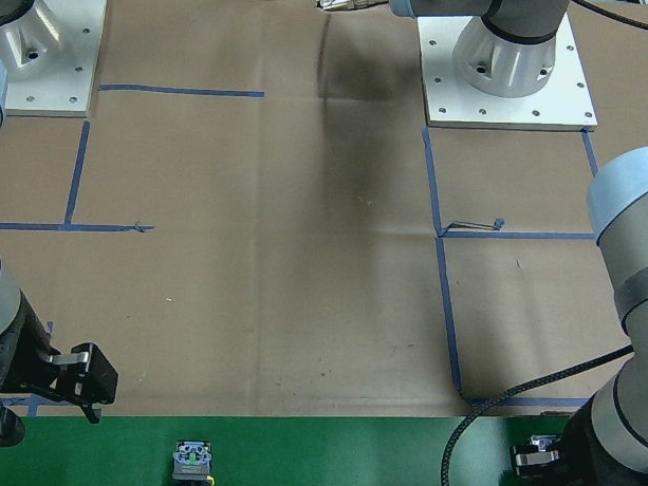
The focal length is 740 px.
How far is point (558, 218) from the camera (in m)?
1.008
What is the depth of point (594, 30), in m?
1.210
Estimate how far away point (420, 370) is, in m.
0.884
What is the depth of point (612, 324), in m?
0.932
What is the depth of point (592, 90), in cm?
113.1
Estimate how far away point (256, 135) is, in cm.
105.3
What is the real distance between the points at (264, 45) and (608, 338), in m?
0.665
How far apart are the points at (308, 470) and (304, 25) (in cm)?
72.1
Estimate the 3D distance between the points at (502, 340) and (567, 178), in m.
0.288
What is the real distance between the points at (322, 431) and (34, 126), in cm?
62.1
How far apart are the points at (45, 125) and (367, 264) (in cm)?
50.0
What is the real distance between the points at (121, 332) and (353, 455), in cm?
33.0
